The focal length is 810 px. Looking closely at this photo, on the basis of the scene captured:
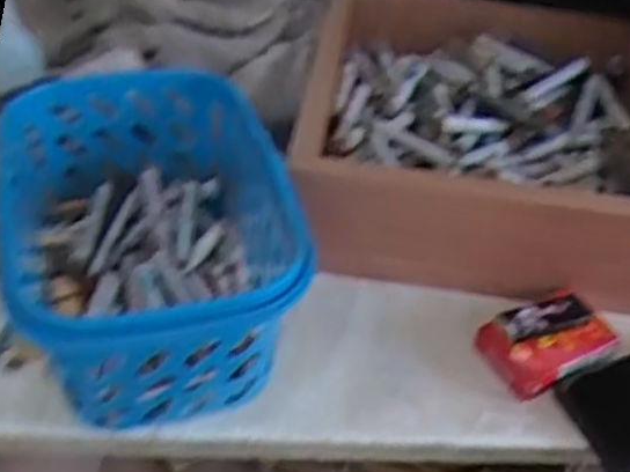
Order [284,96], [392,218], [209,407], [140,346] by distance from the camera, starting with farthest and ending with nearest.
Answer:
[284,96] > [392,218] > [209,407] > [140,346]

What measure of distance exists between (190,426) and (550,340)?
25.1 cm

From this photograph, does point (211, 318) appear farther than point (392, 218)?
No

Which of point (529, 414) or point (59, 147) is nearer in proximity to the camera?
point (529, 414)

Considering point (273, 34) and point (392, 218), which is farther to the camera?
point (273, 34)

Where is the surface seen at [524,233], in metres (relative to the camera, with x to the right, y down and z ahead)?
(0.148, -0.002, 0.572)

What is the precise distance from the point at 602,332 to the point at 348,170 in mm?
215

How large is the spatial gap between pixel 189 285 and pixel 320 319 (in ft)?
0.310

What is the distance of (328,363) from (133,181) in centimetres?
20.0

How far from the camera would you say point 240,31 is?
28.54 inches

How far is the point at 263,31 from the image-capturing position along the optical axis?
72.6 cm

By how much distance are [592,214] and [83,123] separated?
0.370m

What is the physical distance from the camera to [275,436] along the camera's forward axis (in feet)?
1.701

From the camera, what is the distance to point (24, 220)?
1.864 feet

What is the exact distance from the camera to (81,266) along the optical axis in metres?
0.558

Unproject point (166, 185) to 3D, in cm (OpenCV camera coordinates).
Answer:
(-11.4, -3.9, 62.7)

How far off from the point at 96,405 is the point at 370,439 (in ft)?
0.569

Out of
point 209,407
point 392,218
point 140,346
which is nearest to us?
point 140,346

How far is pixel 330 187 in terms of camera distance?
56.8cm

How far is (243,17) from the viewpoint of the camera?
0.728 m

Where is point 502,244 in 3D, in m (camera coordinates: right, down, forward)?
(0.134, 0.006, 0.581)

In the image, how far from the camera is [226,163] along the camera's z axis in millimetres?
600

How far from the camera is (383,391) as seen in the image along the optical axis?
1.765 feet
